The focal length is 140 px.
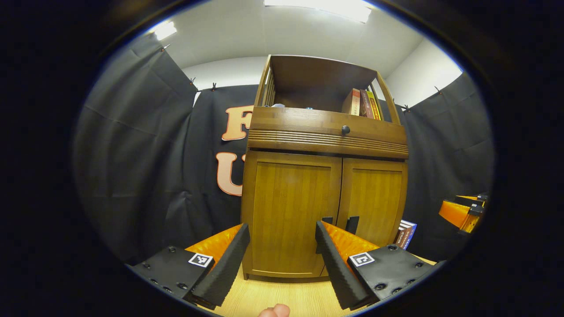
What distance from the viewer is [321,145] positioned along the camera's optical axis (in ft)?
1.31

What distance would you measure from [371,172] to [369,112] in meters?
0.38

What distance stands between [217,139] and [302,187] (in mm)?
816

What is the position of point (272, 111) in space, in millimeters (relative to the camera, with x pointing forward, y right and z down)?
(432, -27, -185)

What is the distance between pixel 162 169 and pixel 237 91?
0.93 m

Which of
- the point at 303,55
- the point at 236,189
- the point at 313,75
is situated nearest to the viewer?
the point at 303,55

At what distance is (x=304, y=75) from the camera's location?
2.270 feet

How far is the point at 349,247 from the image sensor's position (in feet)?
0.28

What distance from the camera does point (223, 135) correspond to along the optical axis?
0.95m

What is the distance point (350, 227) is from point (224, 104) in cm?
122.2

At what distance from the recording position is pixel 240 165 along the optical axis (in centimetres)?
89.3

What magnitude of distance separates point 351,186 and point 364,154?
4.74 inches

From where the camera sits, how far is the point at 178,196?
77.0 centimetres

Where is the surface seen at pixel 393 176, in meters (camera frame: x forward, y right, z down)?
(0.379, 0.394, 0.062)

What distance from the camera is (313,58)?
0.55 m

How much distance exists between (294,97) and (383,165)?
745 millimetres

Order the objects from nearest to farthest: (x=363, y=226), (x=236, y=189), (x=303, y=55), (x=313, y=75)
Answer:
(x=363, y=226) → (x=303, y=55) → (x=313, y=75) → (x=236, y=189)

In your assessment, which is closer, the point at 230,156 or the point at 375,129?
the point at 375,129

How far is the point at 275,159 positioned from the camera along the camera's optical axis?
406mm

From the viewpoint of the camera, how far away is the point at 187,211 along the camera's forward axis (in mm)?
808

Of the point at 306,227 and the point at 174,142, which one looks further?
the point at 174,142

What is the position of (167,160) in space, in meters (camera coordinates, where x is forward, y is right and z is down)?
(0.721, -0.761, -0.006)

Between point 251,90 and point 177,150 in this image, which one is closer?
point 177,150
